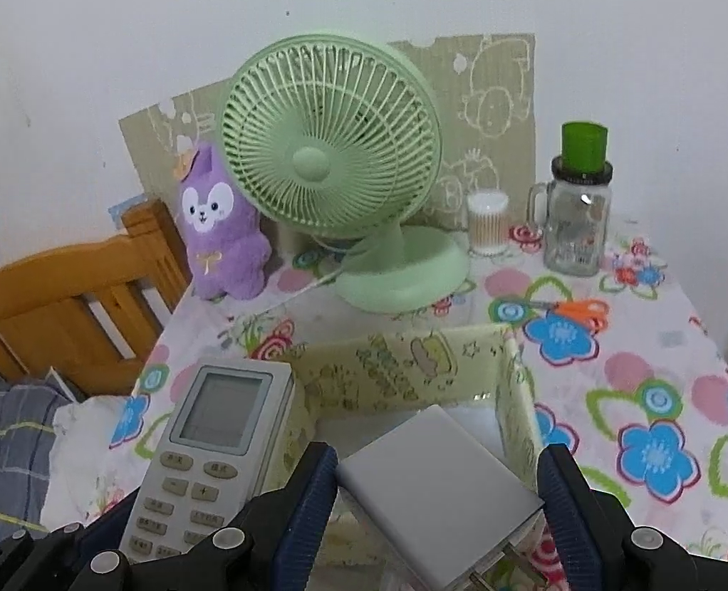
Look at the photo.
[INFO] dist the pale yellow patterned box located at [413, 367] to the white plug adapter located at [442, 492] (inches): 10
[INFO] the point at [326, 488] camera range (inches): 4
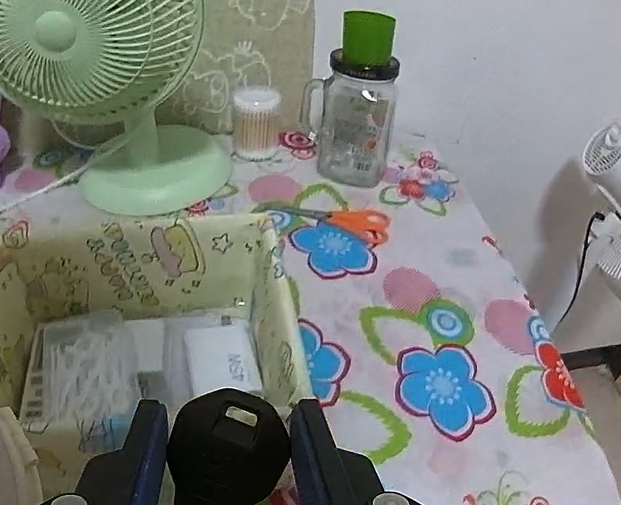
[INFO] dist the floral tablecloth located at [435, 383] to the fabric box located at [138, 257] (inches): 9
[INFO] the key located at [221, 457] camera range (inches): 4
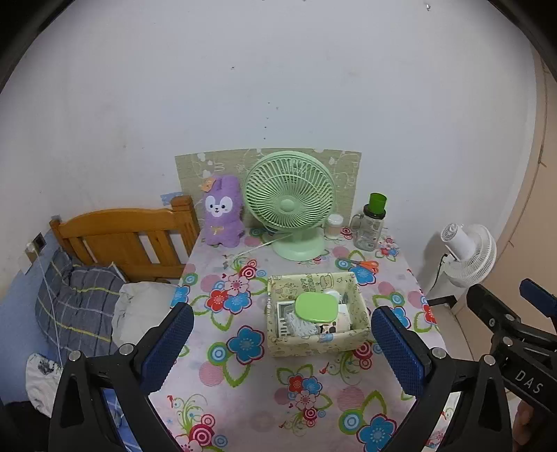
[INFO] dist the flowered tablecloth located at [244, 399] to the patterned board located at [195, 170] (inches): 26
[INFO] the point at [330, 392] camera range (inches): 13
